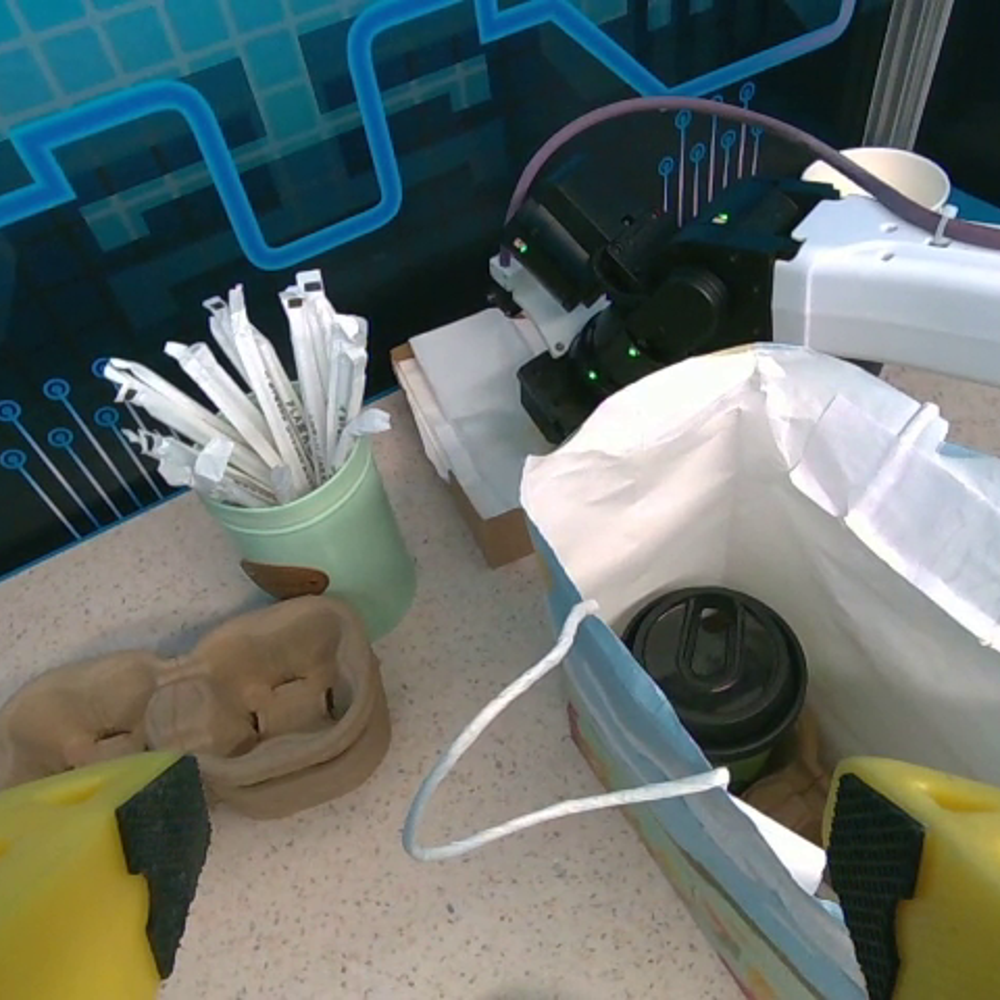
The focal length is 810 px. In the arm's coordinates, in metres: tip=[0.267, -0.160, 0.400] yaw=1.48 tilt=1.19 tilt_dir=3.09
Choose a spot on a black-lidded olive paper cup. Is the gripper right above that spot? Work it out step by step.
Black-lidded olive paper cup: pixel (717, 657)
Where the gripper would land: below the picture
Offset right in the picture: about 0.073 m
Offset up in the picture: about 0.160 m
Picture right, in the arm's axes = (cos(yaw), sin(yaw)) = (cos(1.48), sin(1.48)) = (0.091, 0.996)
Picture up, in the arm's axes = (-sin(yaw), cos(yaw)) = (-0.996, 0.091)
Move = offset right * picture right + offset up * picture up = 0.073 * (0.091, 0.996) + 0.160 * (-0.996, 0.091) = (-0.153, 0.087) m
Goal = tip + move = (0.267, -0.160) + (-0.153, 0.087) = (0.114, -0.073) m
Distance to move = sqrt((-0.153)^2 + 0.087^2) = 0.176 m
Lined up (within 0.02 m)? 0.176 >= 0.02, so no
